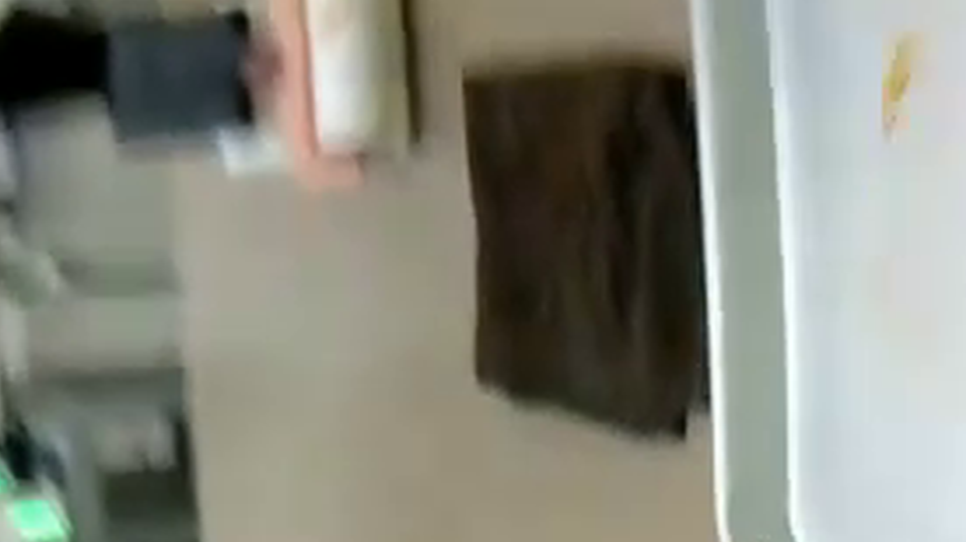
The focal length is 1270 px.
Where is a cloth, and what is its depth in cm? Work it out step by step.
Location: (586, 239)
Opposite edges: (578, 57), (593, 421)
Apparent size = √((593 - 578)² + (421 - 57)²) = 364 px
Actual size ≈ 16.6 cm
Depth = focal length · actual size / apparent size = 1270 · 16.6 / 364 = 57.9 cm
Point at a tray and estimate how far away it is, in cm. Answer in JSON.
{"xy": [743, 239], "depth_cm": 46.0}
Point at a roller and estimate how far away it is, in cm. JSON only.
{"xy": [341, 47], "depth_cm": 72.5}
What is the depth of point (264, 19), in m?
0.76
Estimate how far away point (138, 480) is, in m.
2.68
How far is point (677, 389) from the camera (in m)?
0.52
